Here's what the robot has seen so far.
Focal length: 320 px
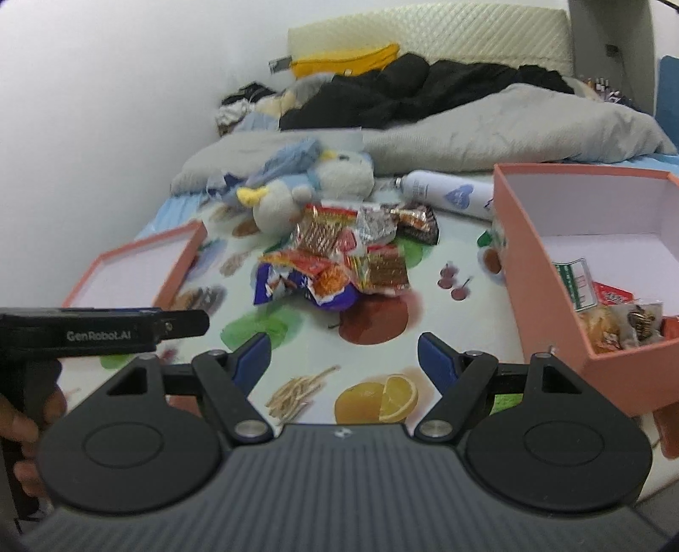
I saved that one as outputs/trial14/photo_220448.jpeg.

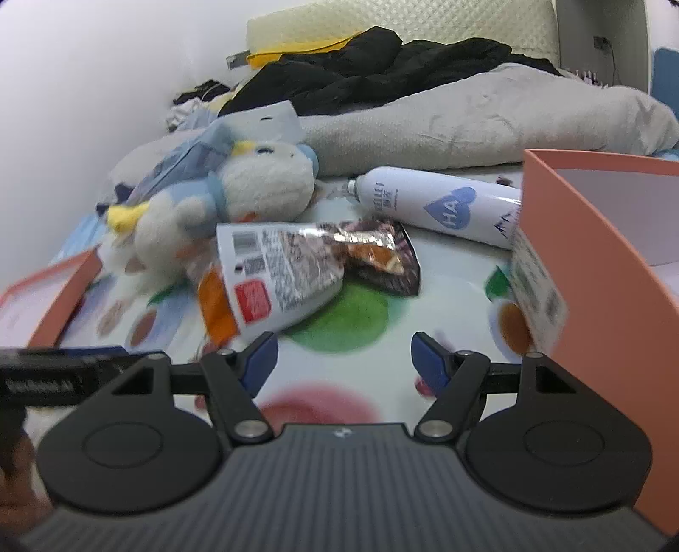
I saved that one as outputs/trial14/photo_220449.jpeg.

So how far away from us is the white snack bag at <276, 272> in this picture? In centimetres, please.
24.8 centimetres
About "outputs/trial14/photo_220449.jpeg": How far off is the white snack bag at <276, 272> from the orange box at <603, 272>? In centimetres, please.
22.1 centimetres
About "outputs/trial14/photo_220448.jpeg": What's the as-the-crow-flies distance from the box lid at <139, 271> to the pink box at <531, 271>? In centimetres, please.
66.3 centimetres
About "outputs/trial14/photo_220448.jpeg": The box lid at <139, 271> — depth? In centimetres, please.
54.8 centimetres
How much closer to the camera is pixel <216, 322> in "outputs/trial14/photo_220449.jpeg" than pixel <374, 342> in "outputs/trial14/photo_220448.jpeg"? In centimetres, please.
7.6 centimetres
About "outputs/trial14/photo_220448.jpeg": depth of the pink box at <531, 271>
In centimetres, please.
24.5 centimetres
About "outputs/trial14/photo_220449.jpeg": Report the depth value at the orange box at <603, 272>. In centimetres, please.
10.1 centimetres
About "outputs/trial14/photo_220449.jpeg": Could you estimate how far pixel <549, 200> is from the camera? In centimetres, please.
15.1 centimetres
